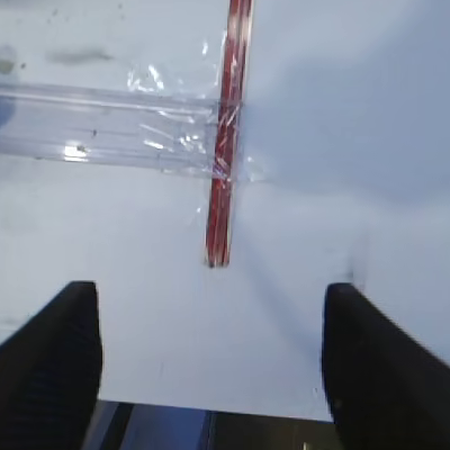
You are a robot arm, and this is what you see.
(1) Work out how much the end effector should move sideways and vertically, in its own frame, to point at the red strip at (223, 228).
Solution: Right: 0.3 inches, down: 2.0 inches.
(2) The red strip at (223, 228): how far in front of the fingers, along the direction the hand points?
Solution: About 5.7 inches.
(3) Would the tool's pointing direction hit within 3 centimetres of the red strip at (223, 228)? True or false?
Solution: False.
